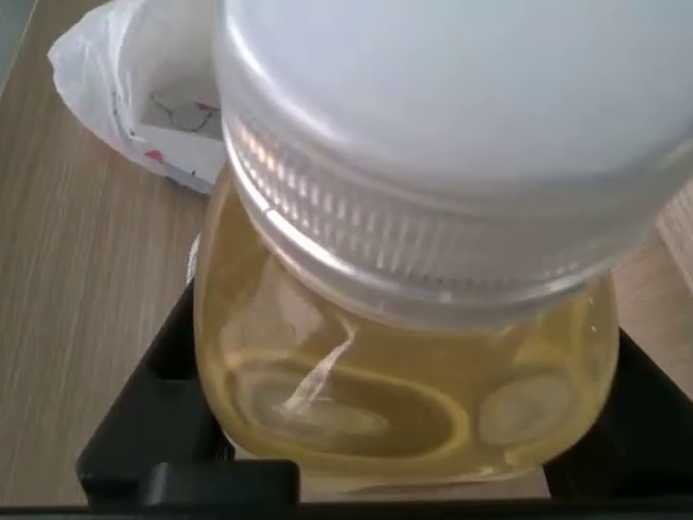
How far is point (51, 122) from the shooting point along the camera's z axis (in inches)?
14.38

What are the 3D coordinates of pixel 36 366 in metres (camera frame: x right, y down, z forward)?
(-0.188, 0.064, 0.277)

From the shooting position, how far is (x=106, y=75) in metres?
0.335

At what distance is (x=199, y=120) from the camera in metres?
0.350

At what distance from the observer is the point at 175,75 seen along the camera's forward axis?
0.328 meters

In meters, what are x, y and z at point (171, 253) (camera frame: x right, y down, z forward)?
(-0.135, -0.005, 0.357)

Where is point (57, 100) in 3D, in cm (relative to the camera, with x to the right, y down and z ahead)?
(-24.0, -13.3, 37.8)

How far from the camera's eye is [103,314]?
0.311m

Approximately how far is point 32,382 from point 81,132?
20.7 cm

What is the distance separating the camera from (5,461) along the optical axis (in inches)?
9.74

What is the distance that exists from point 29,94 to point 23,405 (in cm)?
25.2

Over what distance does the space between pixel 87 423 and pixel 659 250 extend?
0.304m

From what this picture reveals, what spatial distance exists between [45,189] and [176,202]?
9.4 cm

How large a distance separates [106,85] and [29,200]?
99 mm

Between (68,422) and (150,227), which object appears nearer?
(68,422)

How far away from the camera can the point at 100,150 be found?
373 mm

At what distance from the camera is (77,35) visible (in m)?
0.355

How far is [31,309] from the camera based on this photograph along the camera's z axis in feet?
0.956

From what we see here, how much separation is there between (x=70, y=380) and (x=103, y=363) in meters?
0.021
